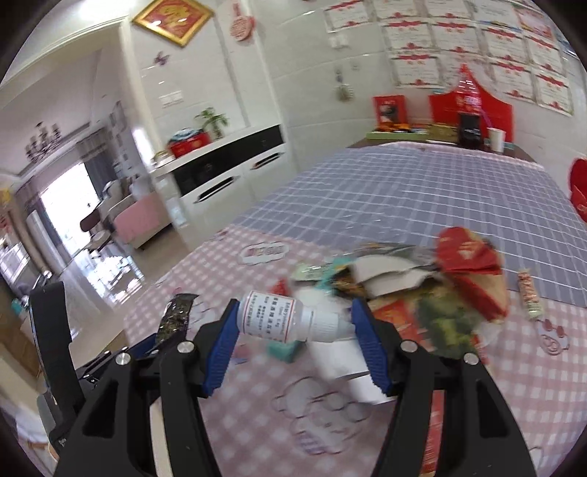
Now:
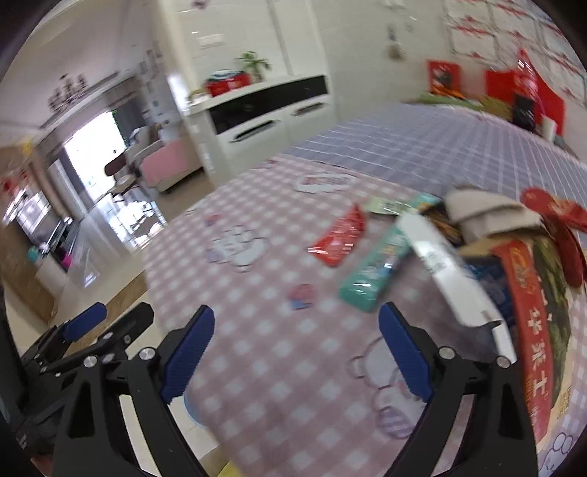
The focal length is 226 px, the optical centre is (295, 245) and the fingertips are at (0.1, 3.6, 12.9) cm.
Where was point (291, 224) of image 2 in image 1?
[234, 295]
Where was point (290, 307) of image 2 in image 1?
[232, 362]
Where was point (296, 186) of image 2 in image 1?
[240, 258]
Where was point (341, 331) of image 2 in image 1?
[267, 378]
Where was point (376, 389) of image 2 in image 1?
[294, 418]
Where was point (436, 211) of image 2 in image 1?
[347, 273]
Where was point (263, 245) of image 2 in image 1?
[214, 314]
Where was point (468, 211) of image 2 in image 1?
[365, 277]
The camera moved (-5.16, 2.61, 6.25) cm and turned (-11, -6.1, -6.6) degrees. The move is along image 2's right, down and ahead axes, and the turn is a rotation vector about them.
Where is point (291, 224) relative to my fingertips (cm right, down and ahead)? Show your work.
Same point in image 1: (234, 295)
Lens distortion: too large to triangulate
Depth: about 25.7 cm
Right of the camera = (x - centre x) * depth / focal length = (291 - 295) * 25.7 / 226 = -0.5 cm
Down from the camera = (y - centre y) * depth / focal length = (224 - 245) * 25.7 / 226 = -2.4 cm
Offset = (right, down, depth) - fingertips = (-0.5, -2.4, 25.7) - (0.1, 3.6, 12.9) = (-0.6, -6.0, 12.8) cm
Between the fingers? no
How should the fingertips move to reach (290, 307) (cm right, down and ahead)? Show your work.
Same point in image 1: (232, 362)
Lens distortion: too large to triangulate
Depth: about 17.9 cm
Right of the camera = (x - centre x) * depth / focal length = (290 - 295) * 17.9 / 226 = -0.4 cm
Down from the camera = (y - centre y) * depth / focal length = (307 - 245) * 17.9 / 226 = 4.9 cm
Offset = (right, down, depth) - fingertips = (-0.4, 4.9, 17.9) - (0.1, 3.6, 12.9) = (-0.5, 1.3, 5.0) cm
Between the fingers? no
